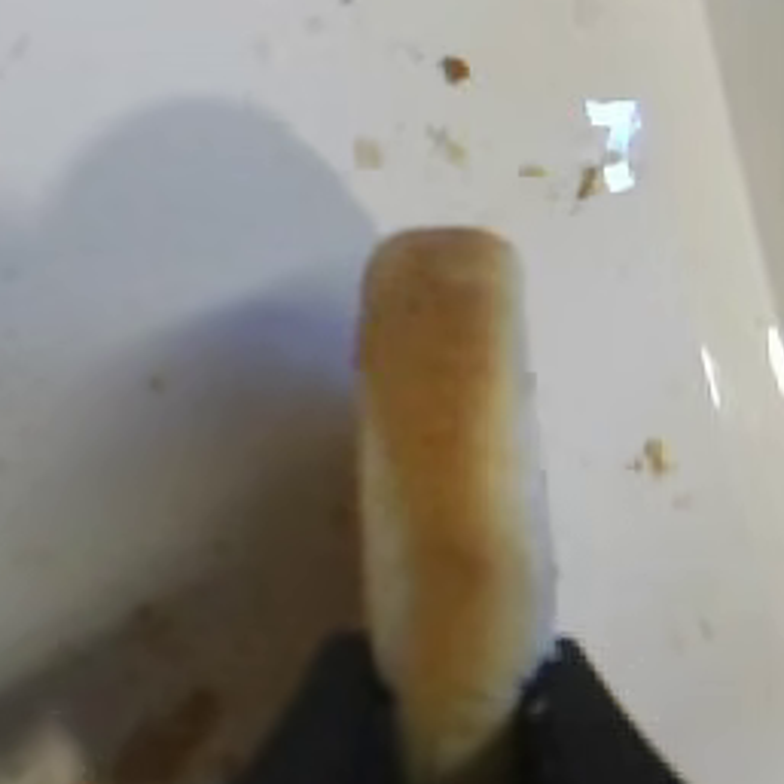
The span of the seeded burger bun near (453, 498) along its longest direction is 4 centimeters.
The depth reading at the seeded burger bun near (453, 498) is 11 centimeters.
